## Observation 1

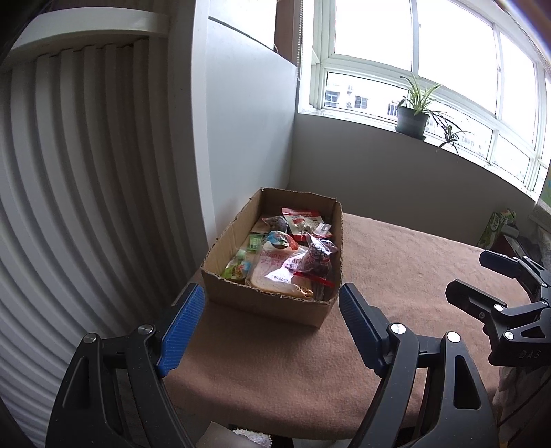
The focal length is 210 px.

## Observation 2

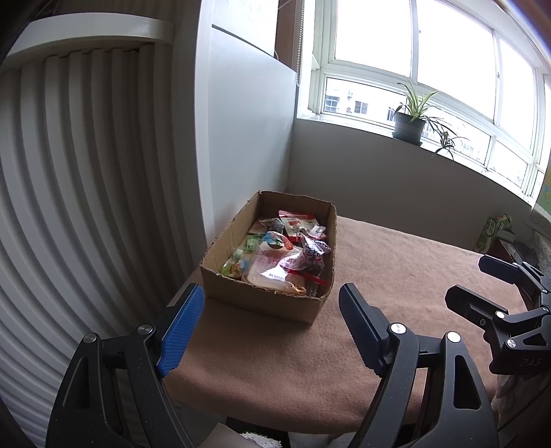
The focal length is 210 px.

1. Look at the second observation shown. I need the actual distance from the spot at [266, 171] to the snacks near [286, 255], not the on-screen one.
382 millimeters.
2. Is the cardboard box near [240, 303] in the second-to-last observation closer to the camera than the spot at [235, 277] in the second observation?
Yes.
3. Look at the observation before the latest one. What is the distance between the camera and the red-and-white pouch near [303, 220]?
384 millimeters.
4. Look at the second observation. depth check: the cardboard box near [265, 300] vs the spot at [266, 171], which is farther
The spot at [266, 171].
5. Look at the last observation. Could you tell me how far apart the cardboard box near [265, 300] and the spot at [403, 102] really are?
1691 millimeters.
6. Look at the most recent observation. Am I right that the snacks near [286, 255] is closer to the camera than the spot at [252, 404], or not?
No.
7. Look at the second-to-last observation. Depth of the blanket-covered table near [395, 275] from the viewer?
327 millimeters.
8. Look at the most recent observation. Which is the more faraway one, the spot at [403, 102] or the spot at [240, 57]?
The spot at [403, 102].
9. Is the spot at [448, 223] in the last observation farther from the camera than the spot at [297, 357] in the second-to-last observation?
Yes.
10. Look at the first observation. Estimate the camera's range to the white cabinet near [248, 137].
425 millimeters.
